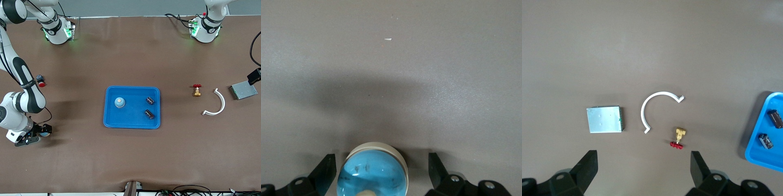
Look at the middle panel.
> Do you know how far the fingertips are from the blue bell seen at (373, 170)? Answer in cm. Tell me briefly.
The distance separating the blue bell seen at (373, 170) from the fingertips is 4.4 cm.
